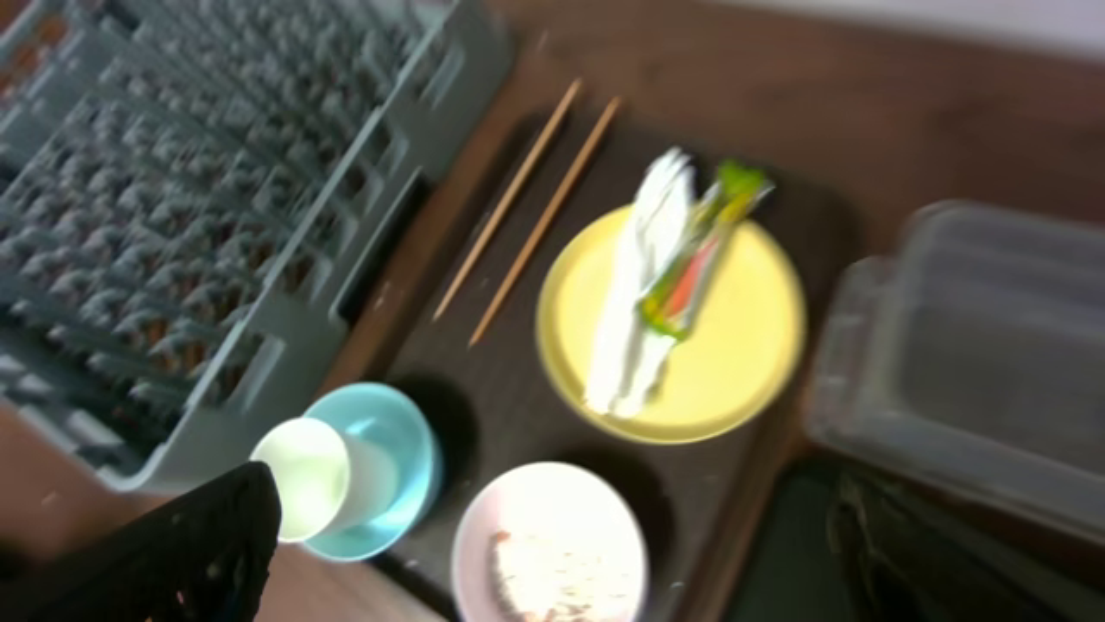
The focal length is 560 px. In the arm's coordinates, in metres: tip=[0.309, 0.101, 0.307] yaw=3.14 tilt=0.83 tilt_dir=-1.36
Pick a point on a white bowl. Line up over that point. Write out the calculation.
White bowl: pixel (549, 500)
Where the gripper would land: (653, 529)
Error right in the picture ≈ -0.067 m
Error up in the picture ≈ 0.018 m
Picture right, in the arm's axes = (cos(yaw), sin(yaw)) = (cos(3.14), sin(3.14)) = (-1.000, 0.002)
Picture up, in the arm's axes = (-sin(yaw), cos(yaw)) = (-0.002, -1.000)
Move = error right · picture right + error up · picture up = -0.067 · (-1.000, 0.002) + 0.018 · (-0.002, -1.000) = (0.067, -0.018) m
Goal = tip + move = (0.309, 0.101) + (0.067, -0.018) = (0.376, 0.083) m
Distance to move = √(0.067² + (-0.018)²) = 0.069 m
Lined up before the move (within 0.02 m)? 0.069 ≥ 0.02, so no
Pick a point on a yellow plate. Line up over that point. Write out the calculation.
Yellow plate: pixel (731, 365)
Where the gripper would land: (653, 529)
Error right in the picture ≈ 0.061 m
Error up in the picture ≈ 0.108 m
Picture right, in the arm's axes = (cos(yaw), sin(yaw)) = (cos(3.14), sin(3.14)) = (-1.000, 0.002)
Picture up, in the arm's axes = (-sin(yaw), cos(yaw)) = (-0.002, -1.000)
Move = error right · picture right + error up · picture up = 0.061 · (-1.000, 0.002) + 0.108 · (-0.002, -1.000) = (-0.061, -0.108) m
Goal = tip + move = (0.309, 0.101) + (-0.061, -0.108) = (0.248, -0.007) m
Distance to move = √((-0.061)² + (-0.108)²) = 0.124 m
Lined up before the move (within 0.02 m)? 0.124 ≥ 0.02, so no
